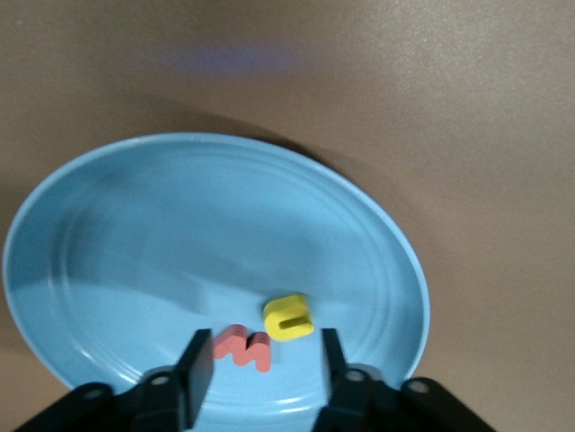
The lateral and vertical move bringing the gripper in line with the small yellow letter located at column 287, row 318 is 1.0cm right and 1.0cm up.
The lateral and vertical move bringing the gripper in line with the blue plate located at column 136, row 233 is 6.0cm left and 5.2cm up.
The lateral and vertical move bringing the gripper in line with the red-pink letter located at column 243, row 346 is 1.4cm left and 1.4cm down.
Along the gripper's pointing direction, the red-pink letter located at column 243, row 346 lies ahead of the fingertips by 2.4cm.
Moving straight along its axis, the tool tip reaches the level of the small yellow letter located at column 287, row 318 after 0.8cm.
